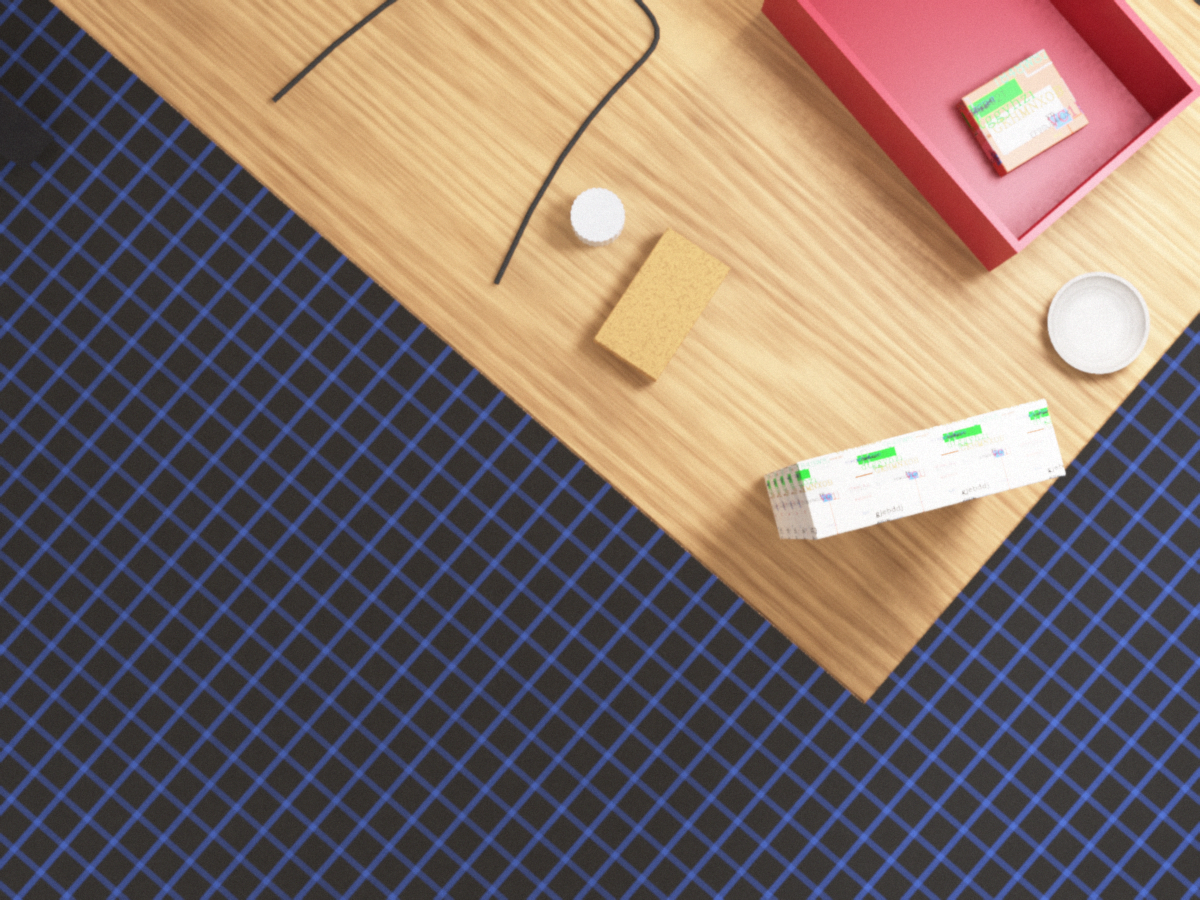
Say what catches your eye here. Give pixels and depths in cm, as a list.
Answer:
- bowl [1098,322]: 173.8 cm
- box [915,472]: 144.1 cm

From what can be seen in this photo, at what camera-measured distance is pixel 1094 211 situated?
68.73 inches

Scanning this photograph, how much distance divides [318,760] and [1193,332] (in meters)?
1.251

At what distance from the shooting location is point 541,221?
68.73 inches

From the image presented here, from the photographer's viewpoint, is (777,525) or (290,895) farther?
(290,895)

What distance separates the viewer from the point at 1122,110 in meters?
1.746

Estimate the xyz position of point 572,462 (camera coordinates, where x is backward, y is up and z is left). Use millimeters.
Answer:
(-2605, -16, 35)

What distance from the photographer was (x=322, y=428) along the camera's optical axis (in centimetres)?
260.7

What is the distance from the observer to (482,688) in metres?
2.593

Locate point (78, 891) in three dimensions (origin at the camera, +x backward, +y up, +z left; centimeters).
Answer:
(-258.3, -56.3, 66.4)

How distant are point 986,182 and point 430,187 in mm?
479

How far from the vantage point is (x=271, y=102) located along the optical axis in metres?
1.750

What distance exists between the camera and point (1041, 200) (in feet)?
5.719

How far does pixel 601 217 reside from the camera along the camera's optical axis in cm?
171.4

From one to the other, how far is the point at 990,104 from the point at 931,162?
0.113m

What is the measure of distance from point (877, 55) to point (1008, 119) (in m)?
0.126

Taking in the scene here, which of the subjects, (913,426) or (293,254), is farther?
(293,254)

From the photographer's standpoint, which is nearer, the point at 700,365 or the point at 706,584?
the point at 700,365
